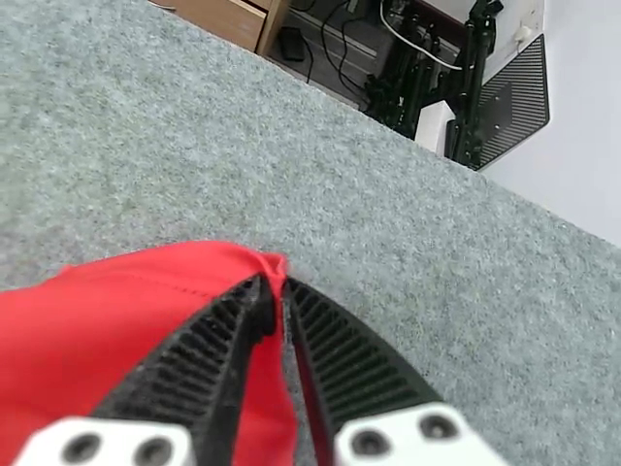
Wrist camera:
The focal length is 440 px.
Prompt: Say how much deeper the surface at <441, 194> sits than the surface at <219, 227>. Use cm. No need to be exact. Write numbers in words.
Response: Five centimetres

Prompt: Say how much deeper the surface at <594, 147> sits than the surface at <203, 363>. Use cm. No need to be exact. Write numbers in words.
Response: Fifty-six centimetres

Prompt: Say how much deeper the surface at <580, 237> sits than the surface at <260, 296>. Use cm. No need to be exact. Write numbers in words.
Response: Fourteen centimetres

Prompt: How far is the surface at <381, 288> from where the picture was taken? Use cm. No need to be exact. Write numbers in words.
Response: Twenty-one centimetres

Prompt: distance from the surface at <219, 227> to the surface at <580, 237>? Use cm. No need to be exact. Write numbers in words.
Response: Twenty-two centimetres

